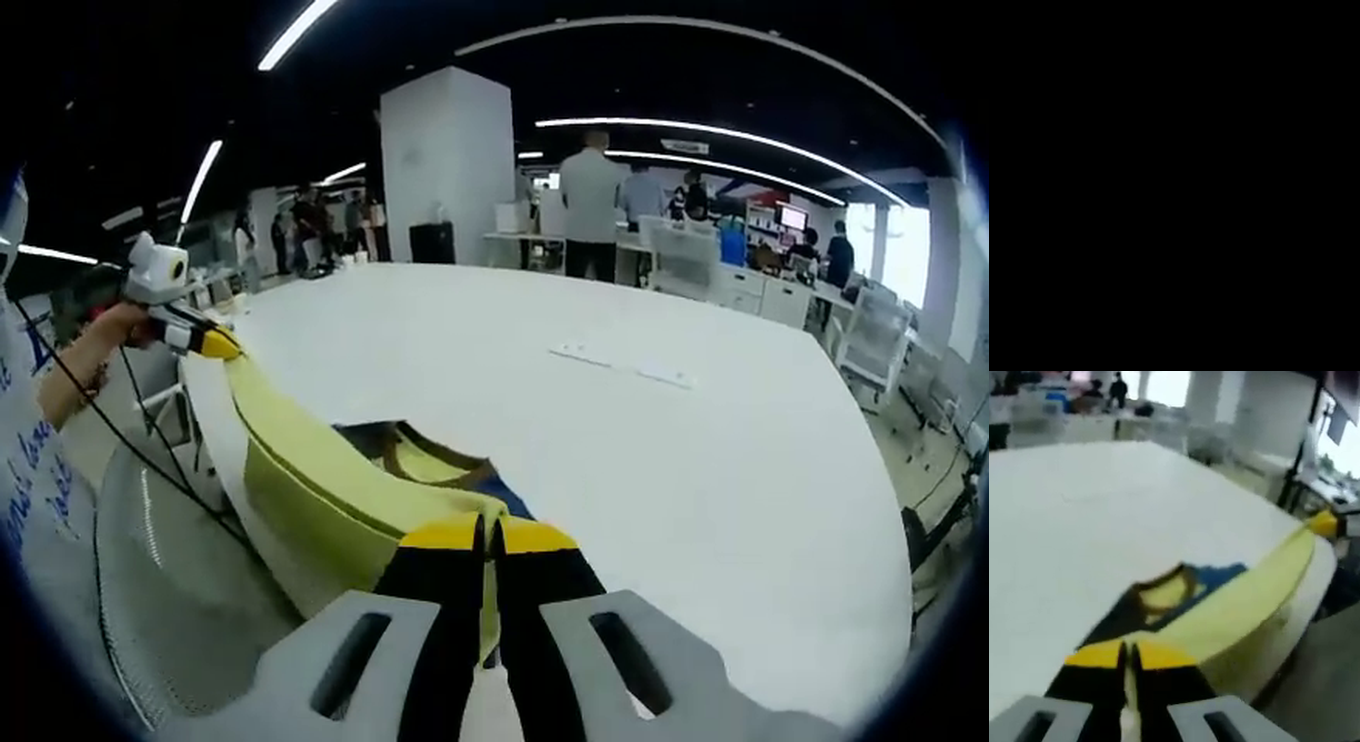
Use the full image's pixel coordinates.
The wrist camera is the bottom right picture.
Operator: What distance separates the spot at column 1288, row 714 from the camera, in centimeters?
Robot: 25.6 cm
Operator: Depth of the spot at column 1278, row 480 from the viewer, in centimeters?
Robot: 219.7 cm
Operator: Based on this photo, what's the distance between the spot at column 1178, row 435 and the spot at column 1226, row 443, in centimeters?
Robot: 115.5 cm
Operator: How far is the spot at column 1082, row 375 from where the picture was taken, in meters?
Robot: 3.871 m
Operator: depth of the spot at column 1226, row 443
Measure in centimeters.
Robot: 335.3 cm
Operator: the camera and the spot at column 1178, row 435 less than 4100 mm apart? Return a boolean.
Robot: true
